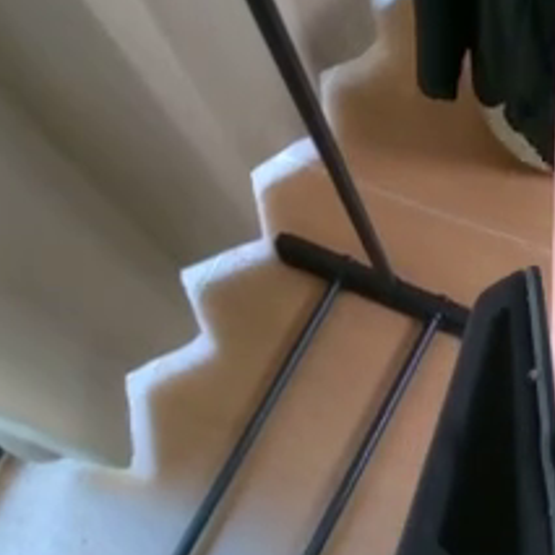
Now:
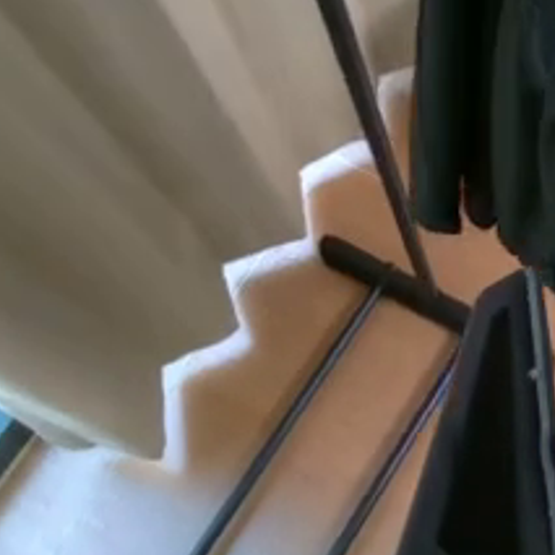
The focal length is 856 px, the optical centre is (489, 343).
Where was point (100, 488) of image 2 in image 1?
[72, 500]
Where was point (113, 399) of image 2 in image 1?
[79, 411]
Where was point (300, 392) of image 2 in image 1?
[268, 390]
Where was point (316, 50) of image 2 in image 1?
[252, 46]
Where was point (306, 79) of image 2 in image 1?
[244, 76]
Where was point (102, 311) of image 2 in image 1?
[60, 323]
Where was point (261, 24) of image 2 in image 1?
[194, 23]
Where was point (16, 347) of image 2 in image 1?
out of view
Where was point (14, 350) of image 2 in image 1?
out of view
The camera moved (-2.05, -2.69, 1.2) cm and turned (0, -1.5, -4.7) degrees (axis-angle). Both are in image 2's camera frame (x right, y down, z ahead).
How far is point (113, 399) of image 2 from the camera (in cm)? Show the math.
Same point in image 1: (79, 411)
Lens distortion: small
Without the rotation = (79, 411) rotated by (0, 1.5, 4.7) degrees = (102, 378)
Parallax in y = 378 − 399 = -21 px
Pixels from centre = 378 − 343 = 35 px
Depth = (focal length × move down − pixels from centre × move ahead) ÷ parallax = (856 × (-2.69) − 35 × 1.2) ÷ (-21) = (-2302.64 − 42) ÷ (-21) = -2344.64 ÷ (-21) = 111.6 cm
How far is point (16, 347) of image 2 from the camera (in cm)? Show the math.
Same point in image 1: out of view, so can't triangulate
Depth by eye ≈ 89.4 cm
